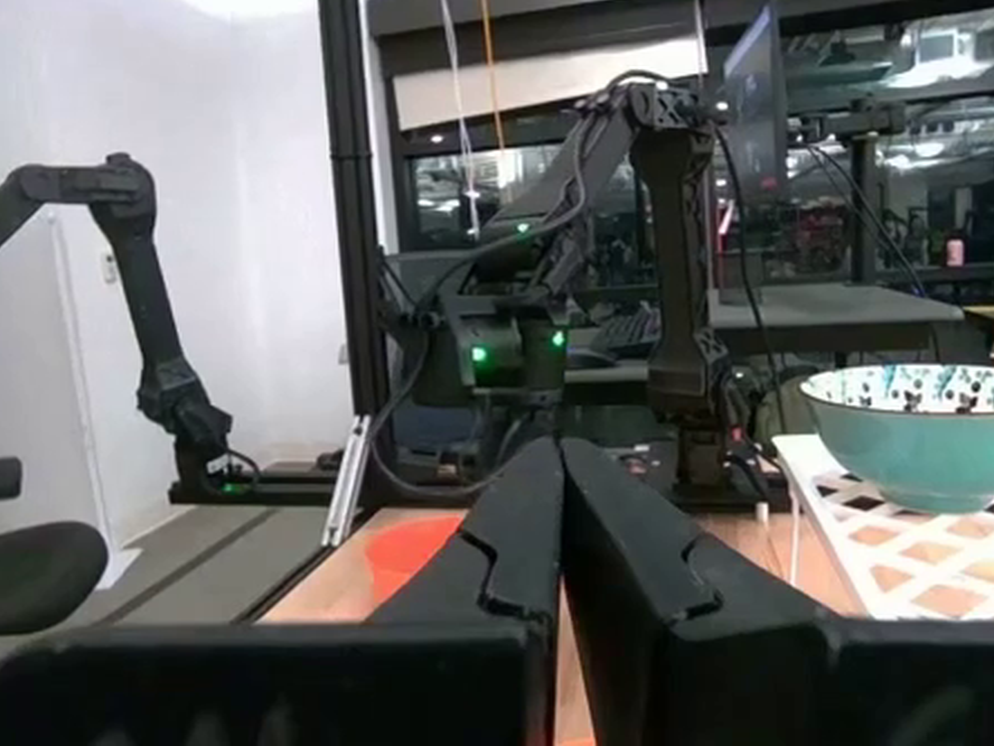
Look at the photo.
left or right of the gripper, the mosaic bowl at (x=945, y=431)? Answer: right
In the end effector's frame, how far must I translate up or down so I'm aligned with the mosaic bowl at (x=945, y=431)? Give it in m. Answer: 0.092 m down
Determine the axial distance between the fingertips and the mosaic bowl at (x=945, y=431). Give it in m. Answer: 0.192 m
